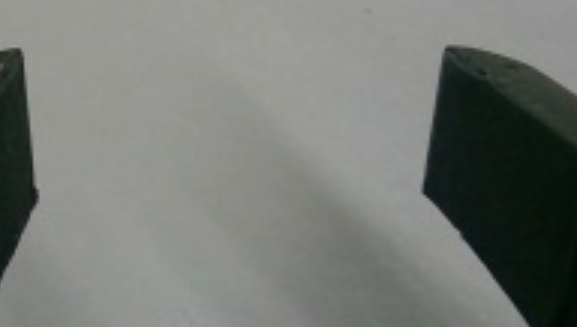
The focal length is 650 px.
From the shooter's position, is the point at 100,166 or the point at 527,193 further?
the point at 100,166

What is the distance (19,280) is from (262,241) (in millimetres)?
55

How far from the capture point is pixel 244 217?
0.143 m

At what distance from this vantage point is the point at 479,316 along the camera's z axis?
0.129 meters

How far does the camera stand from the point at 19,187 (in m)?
0.096

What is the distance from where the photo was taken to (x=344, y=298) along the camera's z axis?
5.22 inches

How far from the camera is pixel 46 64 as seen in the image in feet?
0.551

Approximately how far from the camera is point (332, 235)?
0.139 meters

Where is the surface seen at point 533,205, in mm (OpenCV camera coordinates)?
(29, 5, 86)

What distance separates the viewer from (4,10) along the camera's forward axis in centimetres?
17.9

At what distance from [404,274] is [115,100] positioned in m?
0.080

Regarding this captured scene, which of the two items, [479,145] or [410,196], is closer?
[479,145]

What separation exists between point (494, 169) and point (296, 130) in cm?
6.3

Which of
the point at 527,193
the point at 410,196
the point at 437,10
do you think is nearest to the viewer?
the point at 527,193

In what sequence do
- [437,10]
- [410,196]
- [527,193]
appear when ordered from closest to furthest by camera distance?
[527,193]
[410,196]
[437,10]

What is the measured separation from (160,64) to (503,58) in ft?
0.294

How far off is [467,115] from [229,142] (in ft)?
0.214

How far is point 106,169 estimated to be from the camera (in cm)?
15.1

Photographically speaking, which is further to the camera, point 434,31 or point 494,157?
point 434,31

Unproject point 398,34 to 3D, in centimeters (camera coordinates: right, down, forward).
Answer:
(2.6, -3.1, 16.0)

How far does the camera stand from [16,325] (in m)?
0.136

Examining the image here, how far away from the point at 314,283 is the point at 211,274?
0.021 m

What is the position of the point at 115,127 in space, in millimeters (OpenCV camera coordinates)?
(-43, -9, 157)
